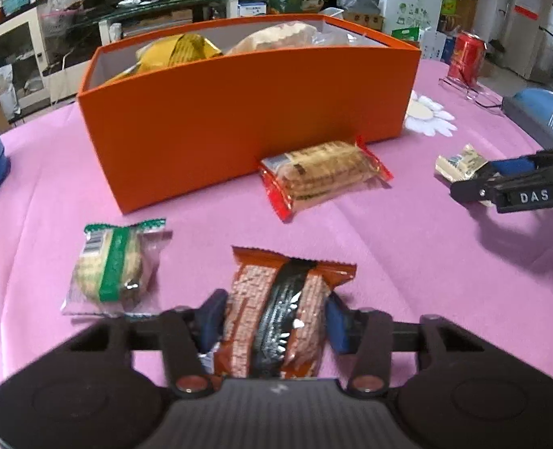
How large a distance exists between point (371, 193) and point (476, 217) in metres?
0.102

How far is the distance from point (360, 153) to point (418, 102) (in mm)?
241

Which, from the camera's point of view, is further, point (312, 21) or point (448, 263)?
point (312, 21)

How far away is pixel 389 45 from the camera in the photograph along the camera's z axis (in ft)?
0.841

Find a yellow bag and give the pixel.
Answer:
(179, 50)

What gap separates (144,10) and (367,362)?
1.673 meters

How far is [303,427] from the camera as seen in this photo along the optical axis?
47mm

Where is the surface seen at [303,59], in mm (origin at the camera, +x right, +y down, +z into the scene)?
(19, -118, 190)

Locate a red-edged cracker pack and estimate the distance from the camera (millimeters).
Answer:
(324, 173), 222 millimeters

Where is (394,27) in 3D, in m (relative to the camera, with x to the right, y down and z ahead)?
(0.748, -1.264, 1.509)

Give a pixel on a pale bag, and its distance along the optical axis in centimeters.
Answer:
(279, 36), 23.4 centimeters

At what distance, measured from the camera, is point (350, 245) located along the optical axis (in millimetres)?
202

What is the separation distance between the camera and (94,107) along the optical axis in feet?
0.494

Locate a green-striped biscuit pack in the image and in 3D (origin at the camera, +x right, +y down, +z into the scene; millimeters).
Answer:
[115,270], at (-96, 27, 158)

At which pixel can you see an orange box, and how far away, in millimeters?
[248, 117], 207 millimeters

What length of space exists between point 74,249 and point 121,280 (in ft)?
0.253

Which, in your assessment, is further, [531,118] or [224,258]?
[531,118]

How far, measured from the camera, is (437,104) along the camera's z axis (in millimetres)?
390

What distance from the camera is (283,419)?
0.050 metres

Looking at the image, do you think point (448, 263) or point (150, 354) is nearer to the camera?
point (150, 354)

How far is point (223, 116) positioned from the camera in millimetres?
198

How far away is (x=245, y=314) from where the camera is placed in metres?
0.129
